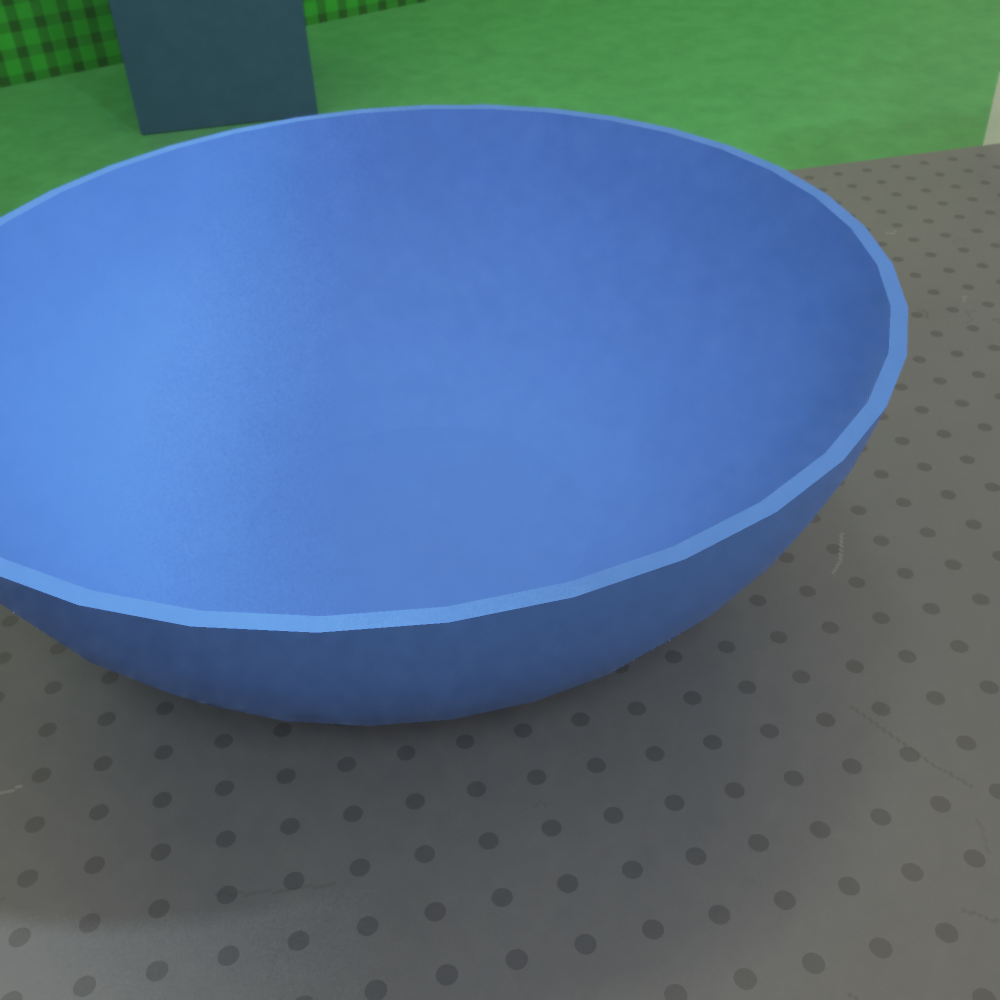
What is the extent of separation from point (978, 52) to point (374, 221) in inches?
105.76

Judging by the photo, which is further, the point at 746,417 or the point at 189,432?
the point at 189,432

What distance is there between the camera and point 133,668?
0.166 metres

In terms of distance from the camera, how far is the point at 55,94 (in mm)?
2602

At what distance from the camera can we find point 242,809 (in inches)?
8.07

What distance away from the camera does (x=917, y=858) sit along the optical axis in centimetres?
19.1

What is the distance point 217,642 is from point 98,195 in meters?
0.160

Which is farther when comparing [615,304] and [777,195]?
[615,304]

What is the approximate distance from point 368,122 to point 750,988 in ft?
0.733

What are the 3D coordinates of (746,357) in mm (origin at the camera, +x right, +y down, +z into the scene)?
(56, -32, 257)

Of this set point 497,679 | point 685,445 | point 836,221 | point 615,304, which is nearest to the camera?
point 497,679

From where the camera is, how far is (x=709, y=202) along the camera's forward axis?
0.271m

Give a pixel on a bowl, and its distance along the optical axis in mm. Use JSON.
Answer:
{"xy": [422, 402], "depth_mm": 296}

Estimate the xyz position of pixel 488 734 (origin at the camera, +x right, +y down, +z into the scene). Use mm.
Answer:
(-2, 45, 216)

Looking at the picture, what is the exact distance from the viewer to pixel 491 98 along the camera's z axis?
8.066ft

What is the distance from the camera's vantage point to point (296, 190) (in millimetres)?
297

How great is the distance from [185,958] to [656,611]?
0.096 m

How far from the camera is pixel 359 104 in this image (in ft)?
8.084
